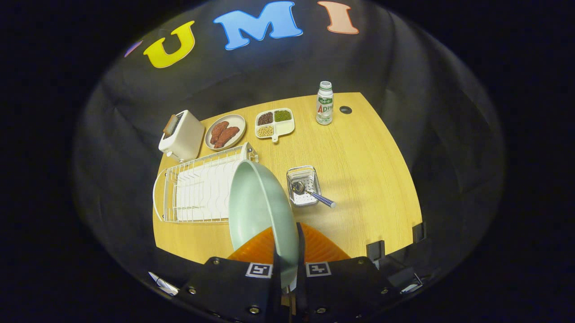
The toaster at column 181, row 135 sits 17 inches from the camera.
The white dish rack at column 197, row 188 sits 18 inches from the camera.
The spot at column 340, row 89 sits 26 inches from the camera.
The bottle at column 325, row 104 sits 16 inches from the camera.
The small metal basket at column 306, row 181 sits 16 inches from the camera.
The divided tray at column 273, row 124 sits 21 inches from the camera.
